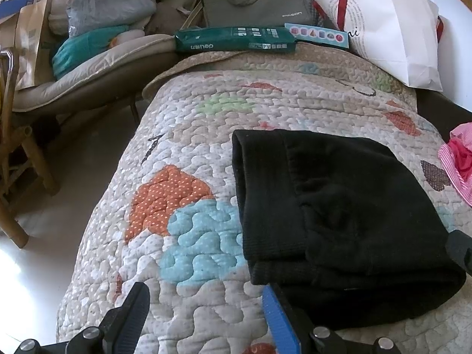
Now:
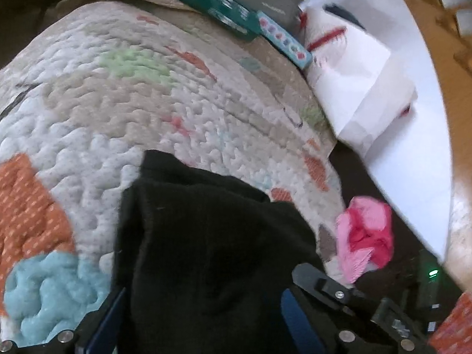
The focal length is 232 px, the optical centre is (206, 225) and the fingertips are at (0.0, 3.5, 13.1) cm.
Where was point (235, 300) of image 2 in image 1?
[320, 184]
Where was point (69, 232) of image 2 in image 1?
[208, 189]
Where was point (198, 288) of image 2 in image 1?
[289, 176]
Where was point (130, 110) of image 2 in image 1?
[228, 127]
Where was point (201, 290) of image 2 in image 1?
[291, 176]
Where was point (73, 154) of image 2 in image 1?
[201, 156]
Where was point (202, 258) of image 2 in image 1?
[286, 158]
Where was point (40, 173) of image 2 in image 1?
[183, 169]
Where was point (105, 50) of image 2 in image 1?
[195, 104]
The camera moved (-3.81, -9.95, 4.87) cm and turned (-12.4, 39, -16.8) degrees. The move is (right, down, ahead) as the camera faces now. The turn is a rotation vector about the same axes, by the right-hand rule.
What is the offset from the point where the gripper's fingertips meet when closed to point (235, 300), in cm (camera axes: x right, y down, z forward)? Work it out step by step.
Same point in image 1: (320, 184)
Lens distortion: large, but it mostly cancels out here
Corrected for the turn = (320, 184) rotated by (12.4, -39, 16.8) degrees = (170, 146)
Parallax in y = 146 - 300 = -154 px
Pixels from centre = 146 - 225 = -79 px
Depth = (focal length * move down - pixels from centre * move ahead) / parallax = (232 * (-9.95) - (-79) * 4.87) / (-154) = (-2308.4 - (-384.73)) / (-154) = -1923.67 / (-154) = 12.5 cm
Right of the camera: about 1.6 cm
Down from the camera: about 4.2 cm
From the fingertips = (right, down, depth) - fingertips = (1.6, 4.2, 12.5) - (0.0, 3.5, 13.1) = (1.6, 0.7, -0.6) cm
Between the fingers? yes
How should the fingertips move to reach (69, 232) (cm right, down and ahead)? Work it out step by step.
Same point in image 1: (208, 189)
Lens distortion: large, but it mostly cancels out here
Corrected for the turn = (208, 189) rotated by (12.4, -39, 16.8) degrees = (43, 90)
Parallax in y = 90 - 232 = -142 px
Pixels from centre = 90 - 225 = -135 px
Depth = (focal length * move down - pixels from centre * move ahead) / parallax = (232 * (-9.95) - (-135) * 4.87) / (-142) = (-2308.4 - (-657.45)) / (-142) = -1650.95 / (-142) = 11.6 cm
Right of the camera: about -7.8 cm
Down from the camera: about 0.4 cm
From the fingertips = (right, down, depth) - fingertips = (-7.8, 0.4, 11.6) - (0.0, 3.5, 13.1) = (-7.8, -3.1, -1.5) cm
Between the fingers? no
